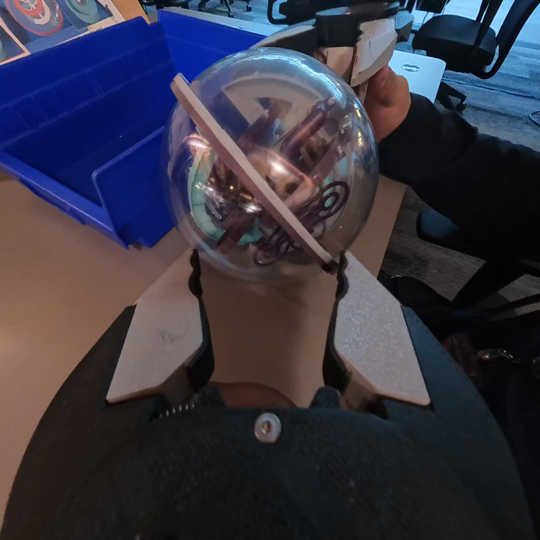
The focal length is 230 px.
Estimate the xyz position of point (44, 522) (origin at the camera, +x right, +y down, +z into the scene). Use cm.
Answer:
(-4.0, 4.5, 4.1)

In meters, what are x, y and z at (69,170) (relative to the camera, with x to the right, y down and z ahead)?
(-0.267, -0.133, 0.303)

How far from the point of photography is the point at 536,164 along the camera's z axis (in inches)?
10.09

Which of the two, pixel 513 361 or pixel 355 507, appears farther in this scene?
pixel 513 361

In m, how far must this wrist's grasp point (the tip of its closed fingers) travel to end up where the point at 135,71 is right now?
0.369

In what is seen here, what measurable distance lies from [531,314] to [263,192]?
0.367 m

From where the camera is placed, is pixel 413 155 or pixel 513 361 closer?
pixel 513 361

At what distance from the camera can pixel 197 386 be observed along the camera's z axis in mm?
72

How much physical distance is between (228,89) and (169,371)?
0.402ft

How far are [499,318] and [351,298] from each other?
1.228 meters

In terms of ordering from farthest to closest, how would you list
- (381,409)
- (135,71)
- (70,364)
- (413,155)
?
1. (135,71)
2. (413,155)
3. (70,364)
4. (381,409)

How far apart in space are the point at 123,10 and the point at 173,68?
0.266ft

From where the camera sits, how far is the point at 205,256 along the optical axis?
0.444 ft

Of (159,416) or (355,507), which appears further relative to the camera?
(159,416)

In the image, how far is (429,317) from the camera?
36.6 cm

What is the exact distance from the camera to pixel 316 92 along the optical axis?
0.111 m

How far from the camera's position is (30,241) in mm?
248

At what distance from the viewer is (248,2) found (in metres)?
3.024

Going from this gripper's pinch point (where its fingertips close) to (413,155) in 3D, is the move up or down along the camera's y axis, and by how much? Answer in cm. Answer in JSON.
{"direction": "up", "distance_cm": 12.4}

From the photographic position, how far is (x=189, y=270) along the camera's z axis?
0.108m

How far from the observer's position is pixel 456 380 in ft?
0.207

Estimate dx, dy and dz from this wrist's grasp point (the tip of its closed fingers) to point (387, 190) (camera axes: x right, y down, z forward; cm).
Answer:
(15.2, -8.8, 14.1)

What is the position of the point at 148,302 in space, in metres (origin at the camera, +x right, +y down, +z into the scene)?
(-0.048, 0.013, 0.089)

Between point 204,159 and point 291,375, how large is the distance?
0.549ft

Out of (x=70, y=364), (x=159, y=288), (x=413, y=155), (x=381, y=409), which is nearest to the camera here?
(x=381, y=409)

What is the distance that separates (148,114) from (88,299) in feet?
1.024

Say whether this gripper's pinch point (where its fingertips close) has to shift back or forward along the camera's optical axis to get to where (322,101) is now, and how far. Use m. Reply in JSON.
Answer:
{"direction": "back", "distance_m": 0.041}
